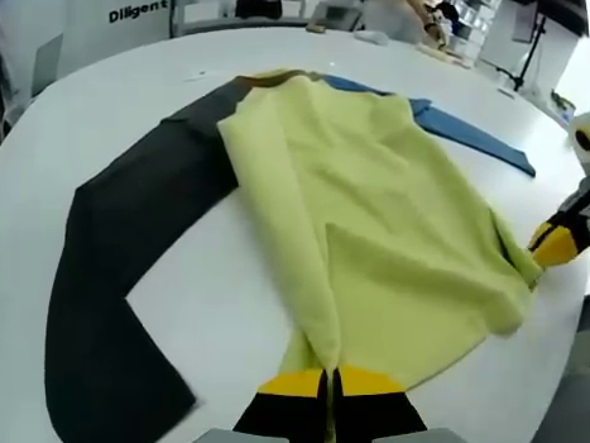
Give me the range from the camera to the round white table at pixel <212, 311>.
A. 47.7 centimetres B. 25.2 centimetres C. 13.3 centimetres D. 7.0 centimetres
C
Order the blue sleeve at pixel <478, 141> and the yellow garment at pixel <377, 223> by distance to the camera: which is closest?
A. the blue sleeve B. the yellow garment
B
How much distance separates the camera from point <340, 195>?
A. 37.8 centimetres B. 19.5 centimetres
B
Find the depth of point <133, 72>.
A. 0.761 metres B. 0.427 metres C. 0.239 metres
B
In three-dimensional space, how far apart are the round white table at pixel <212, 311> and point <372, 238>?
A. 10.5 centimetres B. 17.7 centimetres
A
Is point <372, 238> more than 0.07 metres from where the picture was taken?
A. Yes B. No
A
